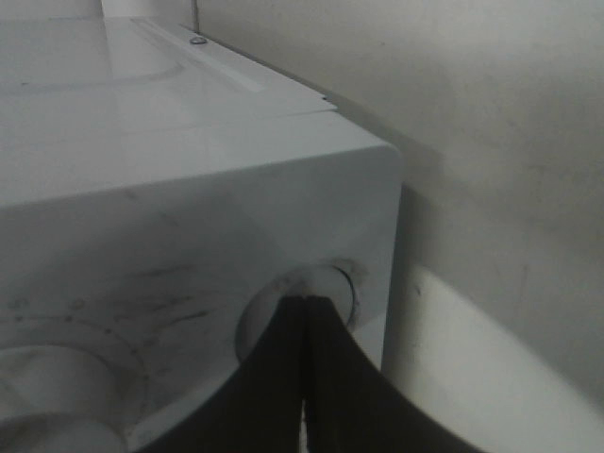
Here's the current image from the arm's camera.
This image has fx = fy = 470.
distance camera to pixel column 551, row 418 ... 0.114m
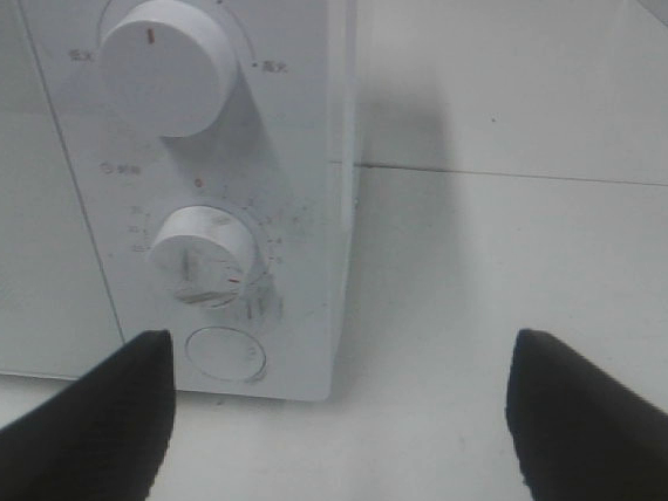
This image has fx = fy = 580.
distance camera to pixel column 135, row 475 ... 0.102m
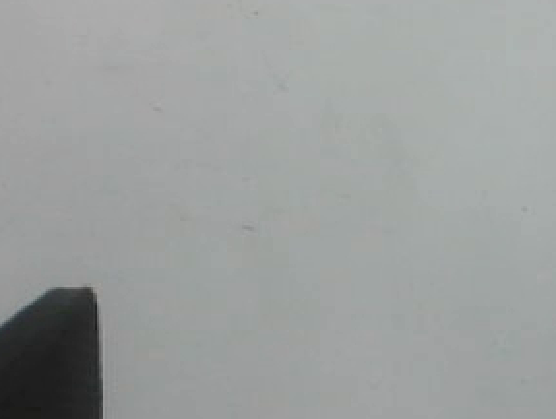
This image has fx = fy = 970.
distance camera to pixel column 363, row 231 ... 0.422m
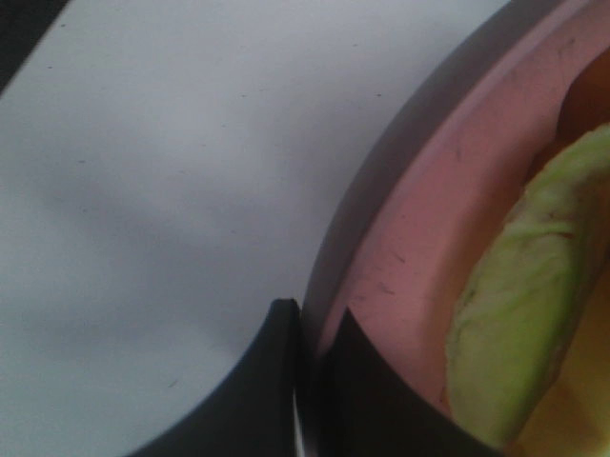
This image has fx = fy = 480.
distance camera to pixel column 433, row 48 ... 0.227m
